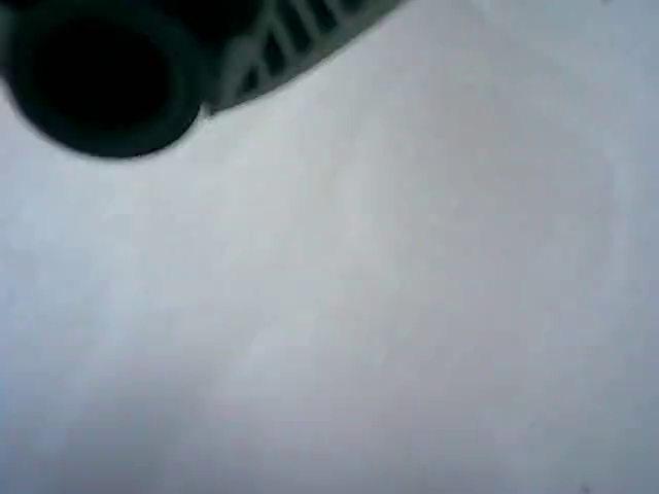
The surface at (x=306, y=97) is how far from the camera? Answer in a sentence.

Measured from the camera, the surface at (x=306, y=97) is 6.3 inches away.

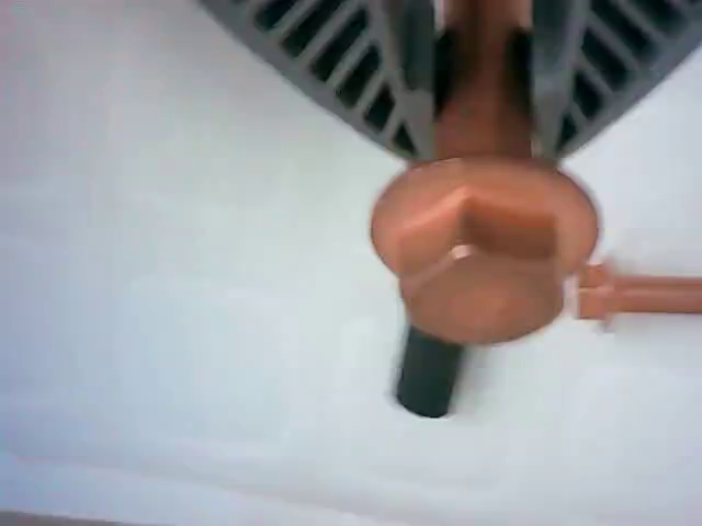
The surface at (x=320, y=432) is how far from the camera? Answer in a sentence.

Measured from the camera, the surface at (x=320, y=432) is 10.2 inches away.

